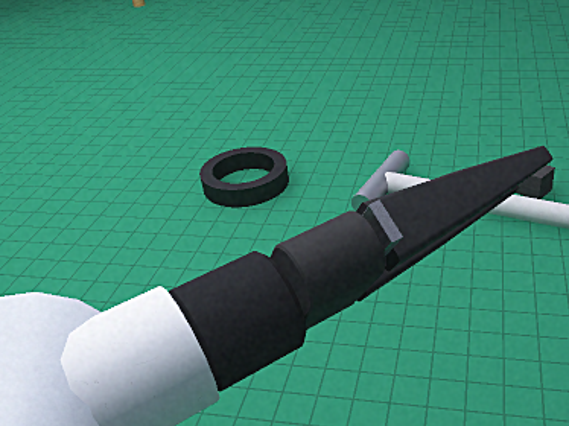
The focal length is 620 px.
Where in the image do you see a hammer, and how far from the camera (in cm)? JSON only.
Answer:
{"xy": [522, 207], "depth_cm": 63.0}

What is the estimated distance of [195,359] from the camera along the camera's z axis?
0.245 metres

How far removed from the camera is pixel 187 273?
0.646m

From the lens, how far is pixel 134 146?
912mm

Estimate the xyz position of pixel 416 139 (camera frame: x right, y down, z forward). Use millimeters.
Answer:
(178, -99, 831)

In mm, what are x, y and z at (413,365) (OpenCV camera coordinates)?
(106, 126, 497)

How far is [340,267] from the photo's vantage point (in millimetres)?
257

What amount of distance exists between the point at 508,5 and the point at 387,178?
0.777m

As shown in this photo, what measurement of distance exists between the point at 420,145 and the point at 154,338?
2.071ft

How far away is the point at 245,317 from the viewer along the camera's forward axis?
25.6cm

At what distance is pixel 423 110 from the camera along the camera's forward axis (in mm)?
903

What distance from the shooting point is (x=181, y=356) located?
0.243m

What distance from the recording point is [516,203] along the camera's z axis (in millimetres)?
634
